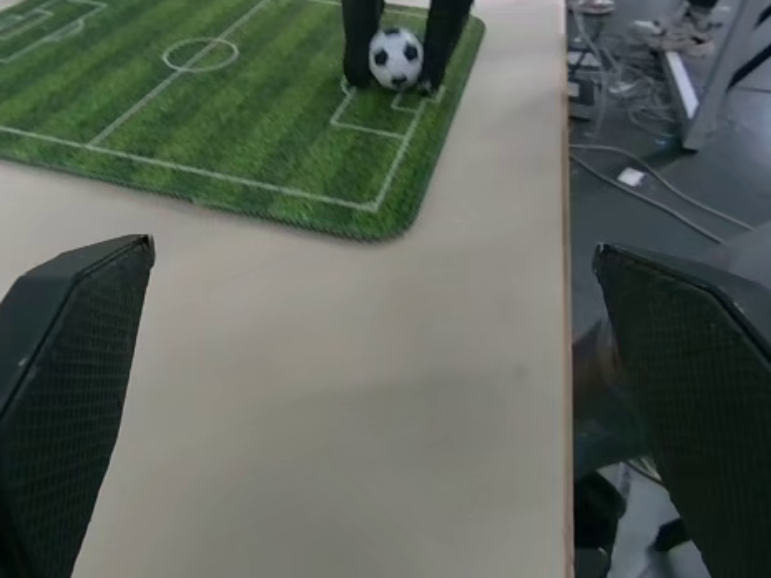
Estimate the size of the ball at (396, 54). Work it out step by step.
True size ≈ 2.4 cm
Opposite edges: (396, 27), (396, 88)
Size in the image = 88 − 27 = 61 px
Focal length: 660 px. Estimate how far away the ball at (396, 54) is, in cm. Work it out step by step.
Depth = focal length × true size / size in the image = 660 × 2.4 / 61 = 26.0 cm
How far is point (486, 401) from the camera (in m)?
0.148
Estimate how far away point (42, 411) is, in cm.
6.5
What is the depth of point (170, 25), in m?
0.319
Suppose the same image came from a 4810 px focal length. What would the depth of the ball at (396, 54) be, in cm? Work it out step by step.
Depth = focal length × true size / size in the image = 4810 × 2.4 / 61 = 189.2 cm
